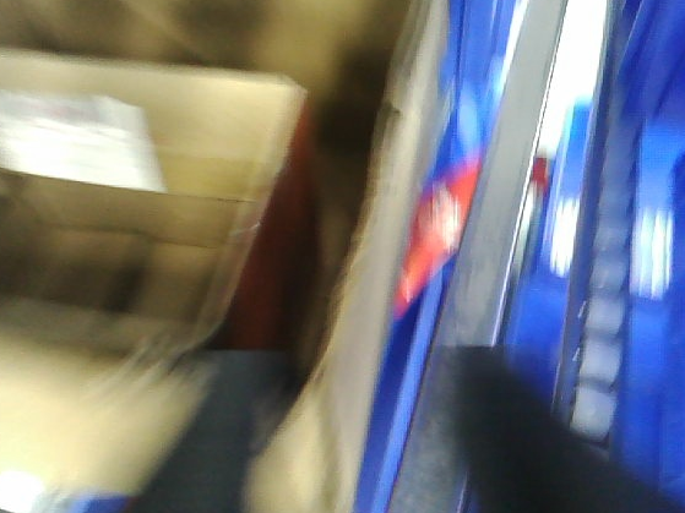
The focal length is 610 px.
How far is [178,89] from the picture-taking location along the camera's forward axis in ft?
1.01

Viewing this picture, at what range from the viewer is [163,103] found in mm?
316

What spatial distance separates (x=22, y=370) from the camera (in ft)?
0.59

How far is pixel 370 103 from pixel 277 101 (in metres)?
0.15

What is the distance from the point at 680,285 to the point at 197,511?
0.37 m

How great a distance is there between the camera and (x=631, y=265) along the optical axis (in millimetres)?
415

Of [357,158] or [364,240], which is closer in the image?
[364,240]

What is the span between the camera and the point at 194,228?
1.299 ft

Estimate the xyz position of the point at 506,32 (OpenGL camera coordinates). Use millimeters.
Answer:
(145, 198, -523)

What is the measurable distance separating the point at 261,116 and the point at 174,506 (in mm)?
257

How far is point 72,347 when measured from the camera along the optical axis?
17.3 cm

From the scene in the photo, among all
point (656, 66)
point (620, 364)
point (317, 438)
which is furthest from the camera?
point (656, 66)

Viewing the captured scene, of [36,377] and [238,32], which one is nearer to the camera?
[36,377]

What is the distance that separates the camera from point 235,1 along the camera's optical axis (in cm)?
39.6

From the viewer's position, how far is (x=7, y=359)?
0.589 feet

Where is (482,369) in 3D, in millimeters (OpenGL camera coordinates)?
(25, -20, -109)

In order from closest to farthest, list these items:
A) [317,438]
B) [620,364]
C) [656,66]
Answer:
[317,438], [620,364], [656,66]

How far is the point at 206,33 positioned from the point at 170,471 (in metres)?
0.40

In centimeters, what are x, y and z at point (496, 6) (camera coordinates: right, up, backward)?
(12.6, 20.4, -48.3)

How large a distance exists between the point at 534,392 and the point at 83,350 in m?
0.12

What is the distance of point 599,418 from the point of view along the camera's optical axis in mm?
353

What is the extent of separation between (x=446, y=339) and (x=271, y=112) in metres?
0.17

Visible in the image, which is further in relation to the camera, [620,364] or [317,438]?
[620,364]
